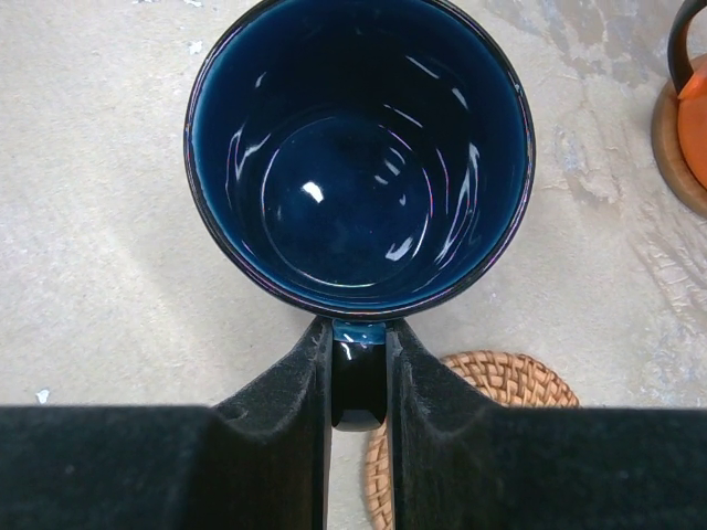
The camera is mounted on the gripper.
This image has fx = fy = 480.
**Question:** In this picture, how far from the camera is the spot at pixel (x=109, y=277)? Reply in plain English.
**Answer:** Close to 0.206 m.

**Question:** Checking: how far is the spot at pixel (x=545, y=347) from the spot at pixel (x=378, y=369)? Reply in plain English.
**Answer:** I get 0.128 m.

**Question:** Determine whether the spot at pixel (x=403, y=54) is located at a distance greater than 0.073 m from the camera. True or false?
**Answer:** True

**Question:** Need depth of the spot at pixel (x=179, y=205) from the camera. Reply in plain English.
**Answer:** 0.212 m, roughly.

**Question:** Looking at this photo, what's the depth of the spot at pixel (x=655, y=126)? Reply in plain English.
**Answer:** Approximately 0.234 m.

